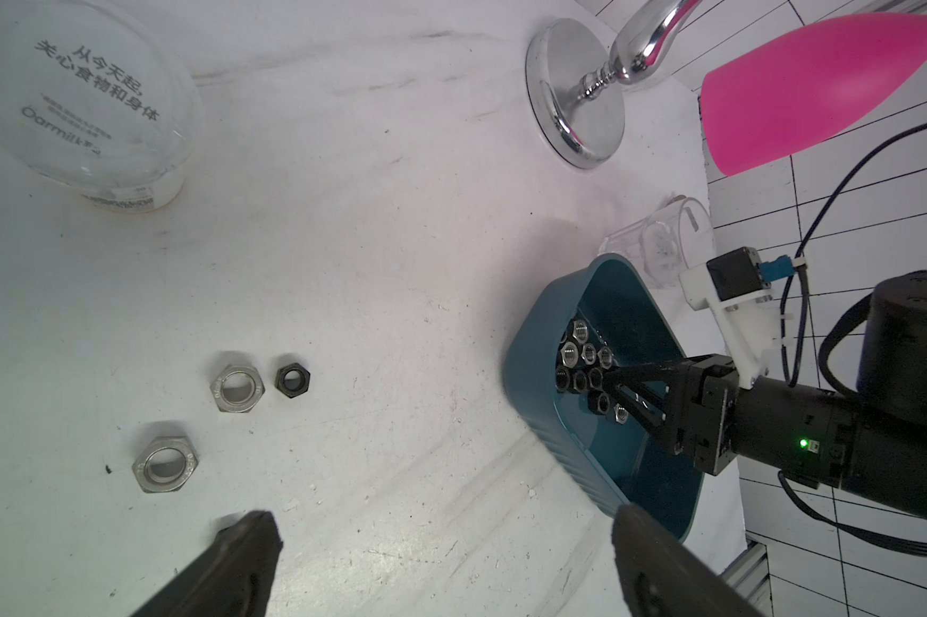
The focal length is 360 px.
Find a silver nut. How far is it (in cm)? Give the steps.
Location: (166, 463)
Endpoints: (147, 447), (185, 482)
Span in pixels = √((185 - 147)² + (482 - 447)²) = 52 px
Physical span ≈ 2.5 cm
Distance = focal length · physical span / span in pixels = 360 · 2.5 / 52 = 17.3 cm
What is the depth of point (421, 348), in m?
0.272
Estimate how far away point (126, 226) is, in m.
0.183
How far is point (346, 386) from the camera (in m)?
0.237
